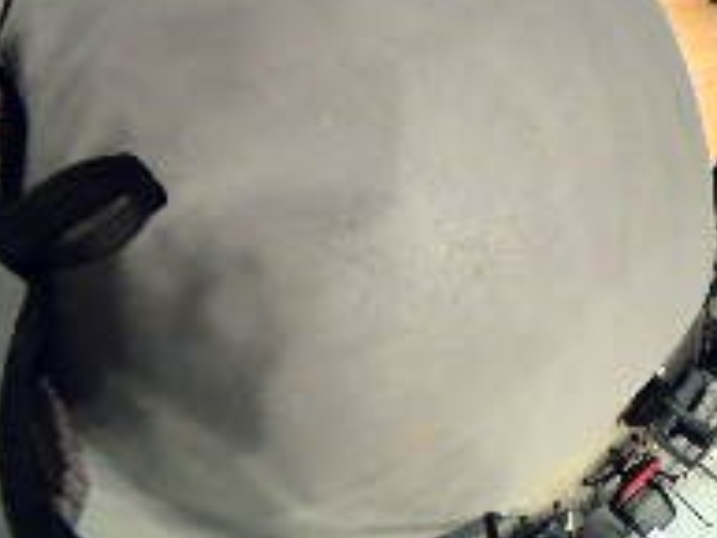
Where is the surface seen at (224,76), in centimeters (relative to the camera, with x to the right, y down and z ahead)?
(-4.4, -6.2, 7.7)

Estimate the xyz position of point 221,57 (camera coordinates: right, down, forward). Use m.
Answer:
(-0.046, -0.068, 0.074)

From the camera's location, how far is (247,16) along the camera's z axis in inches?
2.82

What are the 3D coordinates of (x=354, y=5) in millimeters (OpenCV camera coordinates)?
(-3, -98, 82)

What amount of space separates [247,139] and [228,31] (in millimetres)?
39

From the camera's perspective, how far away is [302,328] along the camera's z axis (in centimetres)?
11.2

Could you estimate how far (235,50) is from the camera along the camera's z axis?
75 mm

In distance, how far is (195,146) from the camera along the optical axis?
82 mm

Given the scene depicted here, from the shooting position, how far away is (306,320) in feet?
0.37

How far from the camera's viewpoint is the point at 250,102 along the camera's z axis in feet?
0.27

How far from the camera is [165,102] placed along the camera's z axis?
7.4 cm

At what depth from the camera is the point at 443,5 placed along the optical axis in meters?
0.09

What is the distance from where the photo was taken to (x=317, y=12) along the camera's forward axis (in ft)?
0.26
